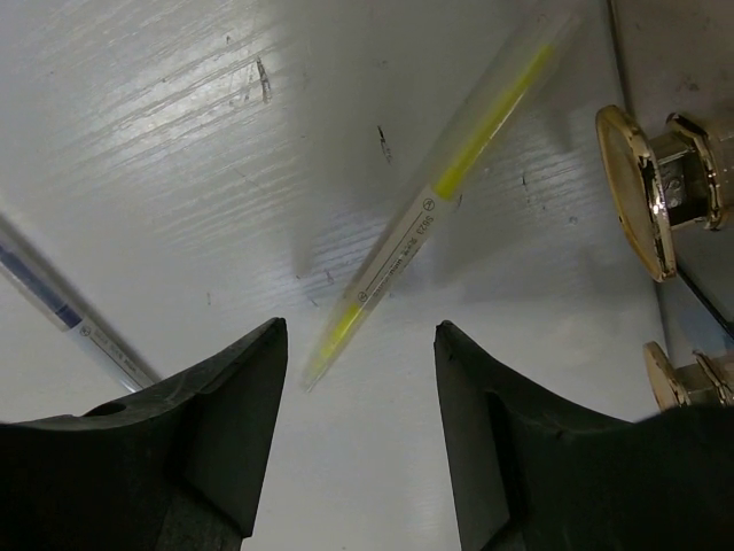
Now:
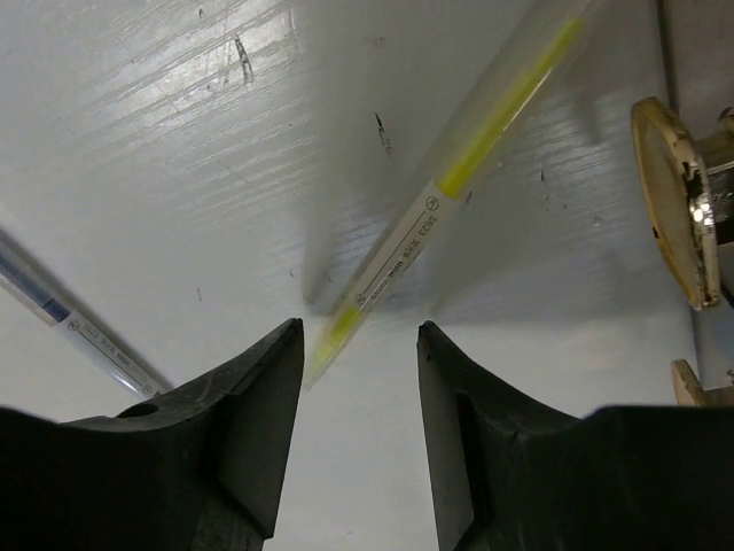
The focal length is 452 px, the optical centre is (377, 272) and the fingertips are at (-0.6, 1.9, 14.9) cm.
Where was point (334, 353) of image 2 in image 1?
[336, 352]
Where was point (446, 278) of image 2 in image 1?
[441, 274]
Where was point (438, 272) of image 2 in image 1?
[434, 269]
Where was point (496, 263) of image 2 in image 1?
[485, 260]
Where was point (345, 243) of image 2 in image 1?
[348, 246]
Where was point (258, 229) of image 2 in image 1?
[269, 232]
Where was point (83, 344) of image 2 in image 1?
[93, 350]
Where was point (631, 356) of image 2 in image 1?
[608, 347]
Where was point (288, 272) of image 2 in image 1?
[294, 274]
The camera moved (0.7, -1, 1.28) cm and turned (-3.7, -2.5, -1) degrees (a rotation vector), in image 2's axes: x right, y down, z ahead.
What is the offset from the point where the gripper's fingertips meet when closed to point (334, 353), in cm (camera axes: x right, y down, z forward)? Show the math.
In image 1: (336, 352)
Lens distortion: small
Corrected for the turn = (336, 352) rotated by (3.7, 2.5, 1) degrees = (355, 321)
Shift in y = 321 − 353 = -32 px
Pixels from centre = 321 − 272 = 49 px
Depth = (focal length × move down − pixels from centre × move ahead) ÷ shift = (452 × (-1) − 49 × 1.28) ÷ (-32) = (-452 − 62.72) ÷ (-32) = -514.72 ÷ (-32) = 16.1 cm
Right of the camera = (x − centre x) × depth ÷ focal length = (334 − 377) × 16.1 ÷ 452 = -1.5 cm
Down from the camera = (y − centre y) × depth ÷ focal length = (353 − 272) × 16.1 ÷ 452 = 2.9 cm
Offset = (right, down, depth) − fingertips = (-1.5, 2.9, 16.1) − (-0.6, 1.9, 14.9) = (-0.9, 1.0, 1.2) cm
Would the fingertips close on that exact spot? maybe
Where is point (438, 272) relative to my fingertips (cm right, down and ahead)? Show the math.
In image 1: (434, 269)
Lens distortion: small
Corrected for the turn = (434, 269) rotated by (3.7, 2.5, 1) degrees = (455, 241)
Shift in y = 241 − 272 = -31 px
Pixels from centre = 241 − 272 = -31 px
Depth = (focal length × move down − pixels from centre × move ahead) ÷ shift = (452 × (-1) − (-31) × 1.28) ÷ (-31) = (-452 − (-39.68)) ÷ (-31) = -412.32 ÷ (-31) = 13.3 cm
Right of the camera = (x − centre x) × depth ÷ focal length = (438 − 377) × 13.3 ÷ 452 = 1.8 cm
Down from the camera = (y − centre y) × depth ÷ focal length = (272 − 272) × 13.3 ÷ 452 = 0.0 cm
Offset = (right, down, depth) − fingertips = (1.8, 0.0, 13.3) − (-0.6, 1.9, 14.9) = (2.4, -1.9, -1.6) cm
Would the fingertips close on that exact spot? no
